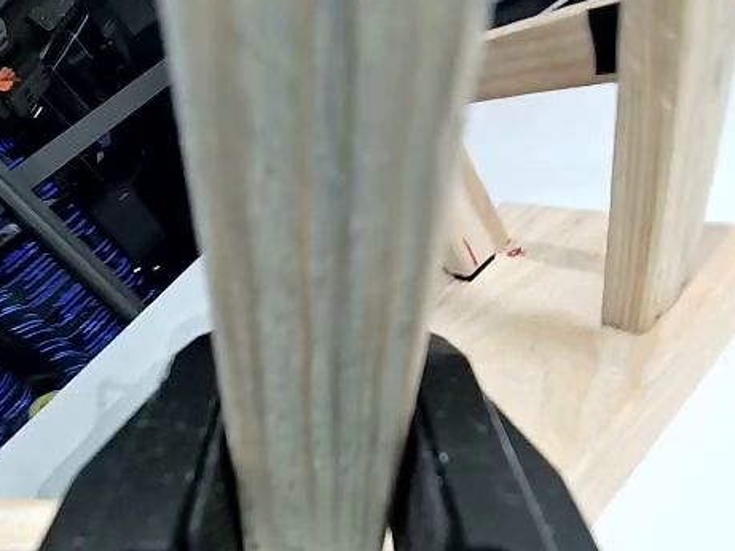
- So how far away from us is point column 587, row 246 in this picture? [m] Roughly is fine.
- 0.25 m
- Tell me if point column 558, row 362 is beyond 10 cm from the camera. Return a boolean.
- true
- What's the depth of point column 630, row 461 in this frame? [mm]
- 186 mm
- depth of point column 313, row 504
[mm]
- 64 mm
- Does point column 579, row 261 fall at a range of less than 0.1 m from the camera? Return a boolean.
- false
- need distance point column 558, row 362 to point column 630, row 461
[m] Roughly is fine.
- 0.04 m
